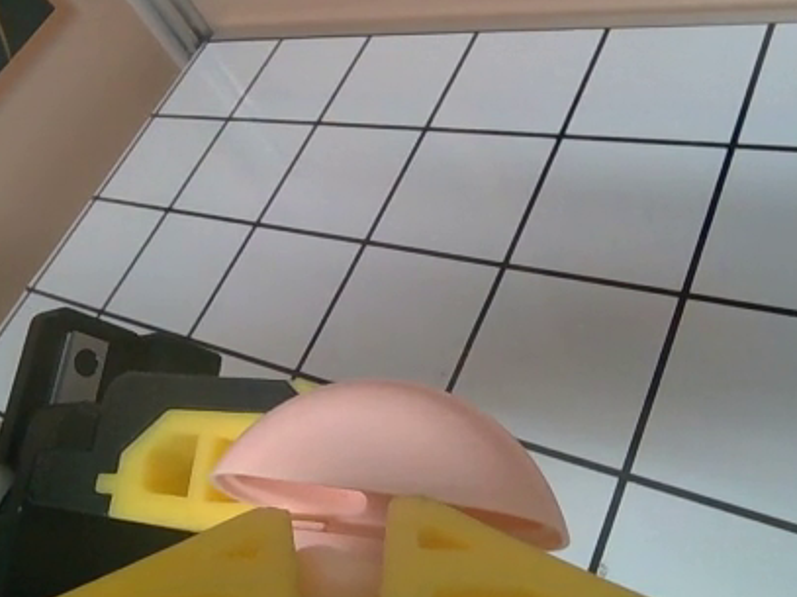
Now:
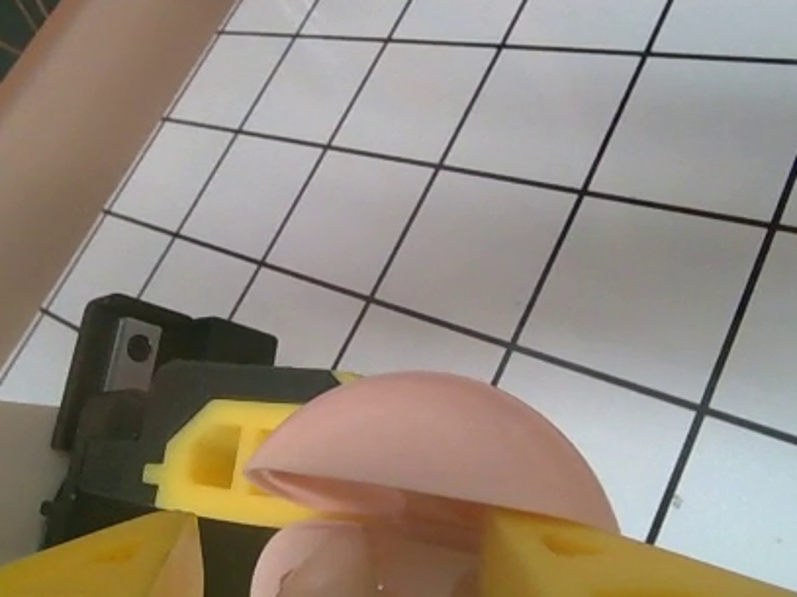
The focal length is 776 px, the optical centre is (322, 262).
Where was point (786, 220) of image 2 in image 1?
[695, 289]
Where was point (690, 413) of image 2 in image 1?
[612, 480]
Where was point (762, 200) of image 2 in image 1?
[673, 271]
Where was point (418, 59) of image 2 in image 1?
[346, 141]
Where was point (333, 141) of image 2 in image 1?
[263, 219]
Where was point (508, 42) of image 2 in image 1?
[432, 125]
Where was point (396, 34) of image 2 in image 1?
[325, 118]
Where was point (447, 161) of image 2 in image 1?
[373, 237]
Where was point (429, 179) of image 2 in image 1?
[356, 254]
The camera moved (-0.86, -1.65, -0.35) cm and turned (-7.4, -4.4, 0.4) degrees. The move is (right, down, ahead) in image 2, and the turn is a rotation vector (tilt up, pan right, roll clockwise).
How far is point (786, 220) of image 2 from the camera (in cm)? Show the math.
In image 1: (695, 289)
Lens distortion: small
Corrected for the turn = (695, 289) rotated by (7.4, 4.4, -0.4) degrees = (773, 185)
Parallax in y = 185 − 220 = -35 px
Pixels from centre = 185 − 262 = -77 px
Depth = (focal length × move down − pixels from centre × move ahead) ÷ parallax = (776 × (-1.65) − (-77) × (-0.35)) ÷ (-35) = (-1280.4 − 26.95) ÷ (-35) = -1307.35 ÷ (-35) = 37.4 cm
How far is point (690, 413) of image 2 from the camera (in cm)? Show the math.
In image 1: (612, 480)
Lens distortion: small
Corrected for the turn = (612, 480) rotated by (7.4, 4.4, -0.4) degrees = (674, 378)
Parallax in y = 378 − 413 = -35 px
Pixels from centre = 378 − 262 = 116 px
Depth = (focal length × move down − pixels from centre × move ahead) ÷ parallax = (776 × (-1.65) − 116 × (-0.35)) ÷ (-35) = (-1280.4 − (-40.6)) ÷ (-35) = -1239.8 ÷ (-35) = 35.4 cm
